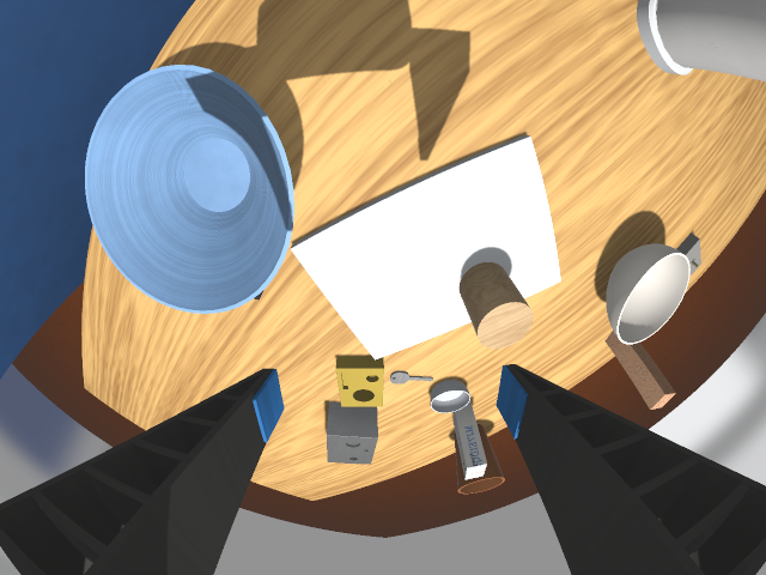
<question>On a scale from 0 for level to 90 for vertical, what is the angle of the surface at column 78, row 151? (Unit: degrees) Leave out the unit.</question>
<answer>90</answer>
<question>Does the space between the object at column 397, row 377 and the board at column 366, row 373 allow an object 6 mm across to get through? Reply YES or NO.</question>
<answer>YES</answer>
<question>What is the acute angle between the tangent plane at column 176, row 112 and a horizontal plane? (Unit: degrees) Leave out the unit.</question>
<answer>54</answer>
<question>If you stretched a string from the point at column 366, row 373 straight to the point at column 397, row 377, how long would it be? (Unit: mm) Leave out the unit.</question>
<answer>50</answer>
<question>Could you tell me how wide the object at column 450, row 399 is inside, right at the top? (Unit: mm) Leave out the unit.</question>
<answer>50</answer>
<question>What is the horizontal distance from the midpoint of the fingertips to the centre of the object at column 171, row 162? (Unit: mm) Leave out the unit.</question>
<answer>142</answer>
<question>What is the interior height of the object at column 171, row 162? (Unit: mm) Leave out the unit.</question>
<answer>71</answer>
